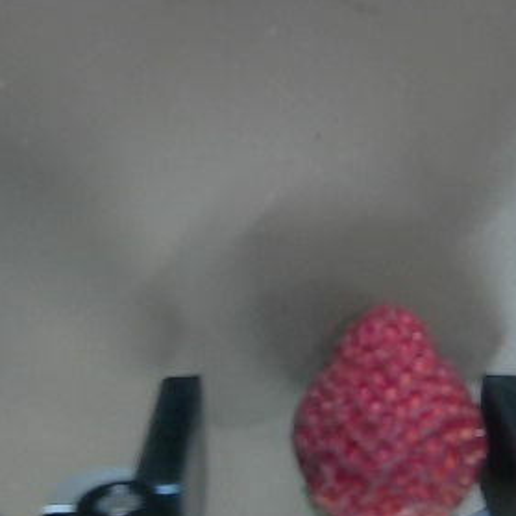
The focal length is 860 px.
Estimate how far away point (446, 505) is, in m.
0.135
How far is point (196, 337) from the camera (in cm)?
15.3
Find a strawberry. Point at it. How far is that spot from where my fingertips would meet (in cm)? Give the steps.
Where the fingertips would meet: pixel (341, 423), depth ≈ 15.9 cm
Strawberry: pixel (389, 437), depth ≈ 13.4 cm
Forward = object depth − fingertip depth = 13.4 − 15.9 = -2.5 cm
Right of the fingertips ≈ 0.6 cm
Down from the fingertips ≈ -0.4 cm
Distance = √(forward² + right² + down²) = √((-2.5)² + 0.6² + (-0.4)²) = 2.6 cm
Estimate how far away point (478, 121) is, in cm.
12.6
